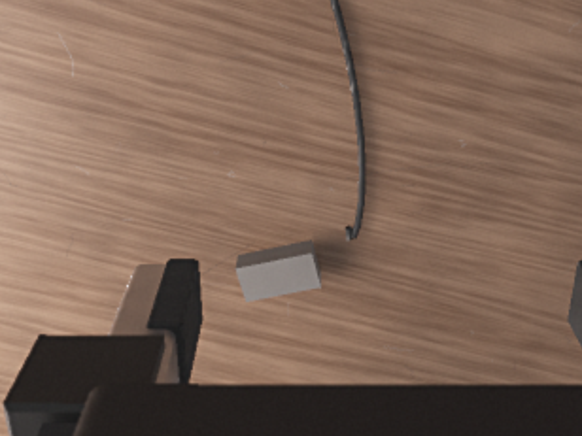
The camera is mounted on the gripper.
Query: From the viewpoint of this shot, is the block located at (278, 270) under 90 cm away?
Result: yes
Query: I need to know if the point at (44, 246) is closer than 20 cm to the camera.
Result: no
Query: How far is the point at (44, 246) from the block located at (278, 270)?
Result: I'd say 12.9 cm.
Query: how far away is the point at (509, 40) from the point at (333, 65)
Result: ~8.5 cm
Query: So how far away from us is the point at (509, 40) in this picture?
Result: About 36.1 cm.
